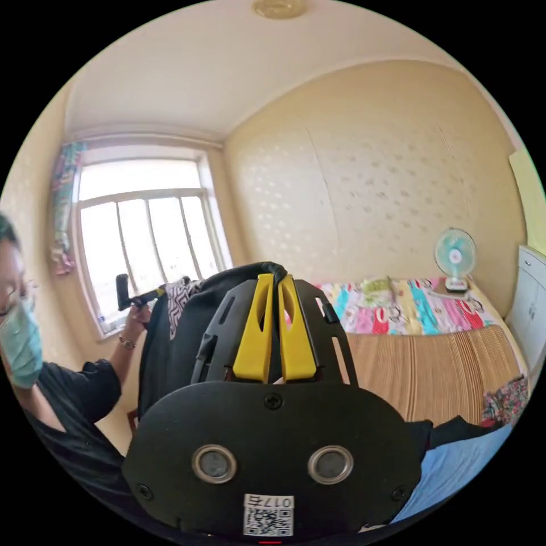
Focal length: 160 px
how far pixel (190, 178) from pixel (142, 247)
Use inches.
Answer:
64.5 in
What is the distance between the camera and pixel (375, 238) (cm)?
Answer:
167.9 cm
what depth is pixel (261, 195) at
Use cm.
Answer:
244.2 cm
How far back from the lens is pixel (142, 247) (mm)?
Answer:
1809 mm
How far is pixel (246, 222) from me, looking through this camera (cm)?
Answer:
282.1 cm
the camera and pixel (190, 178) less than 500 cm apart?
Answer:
yes
